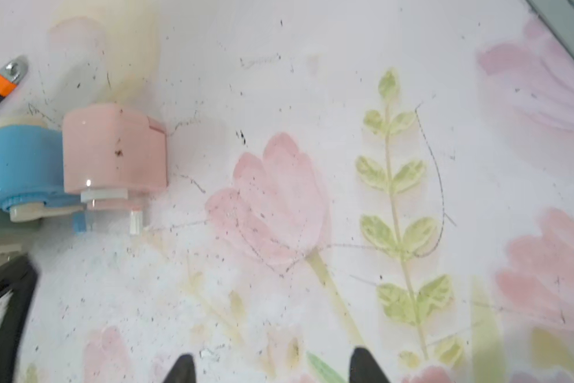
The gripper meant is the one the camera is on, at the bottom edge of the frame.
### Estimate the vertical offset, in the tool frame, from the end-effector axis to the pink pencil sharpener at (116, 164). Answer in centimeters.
Go 5.4 cm down.

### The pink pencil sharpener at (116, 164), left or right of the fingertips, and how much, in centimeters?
From here, 11.7 cm to the left.

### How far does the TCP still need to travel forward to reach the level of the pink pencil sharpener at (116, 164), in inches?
About 7.9 in along the axis.

